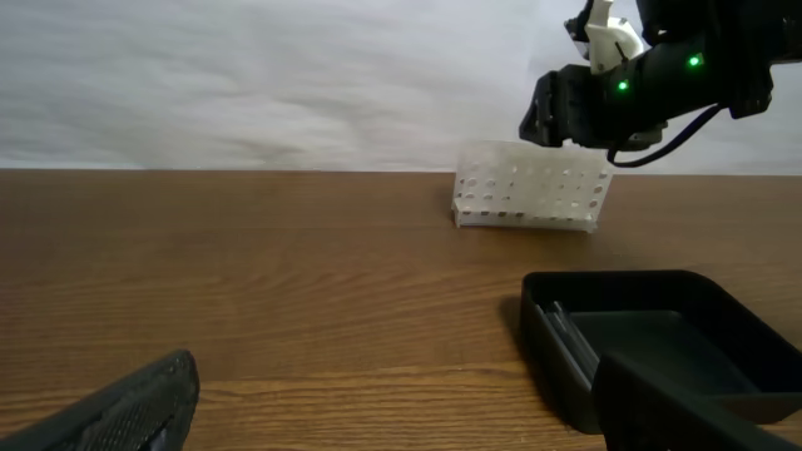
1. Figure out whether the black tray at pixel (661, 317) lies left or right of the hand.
Right.
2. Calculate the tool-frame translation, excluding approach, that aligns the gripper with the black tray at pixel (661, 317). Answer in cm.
Right by 25 centimeters / down by 17 centimeters.
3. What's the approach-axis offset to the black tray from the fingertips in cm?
24 centimeters.
